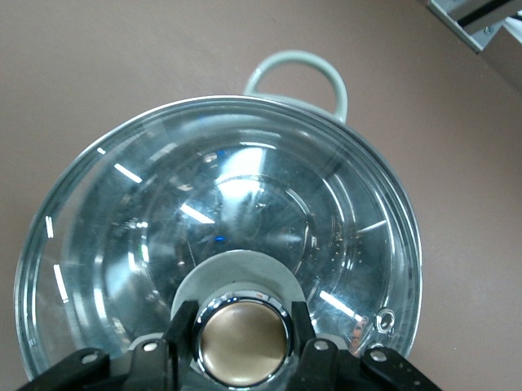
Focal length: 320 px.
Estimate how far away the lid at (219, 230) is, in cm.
17.3
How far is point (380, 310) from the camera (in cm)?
19.2
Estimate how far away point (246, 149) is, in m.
0.18
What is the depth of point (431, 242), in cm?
37.6
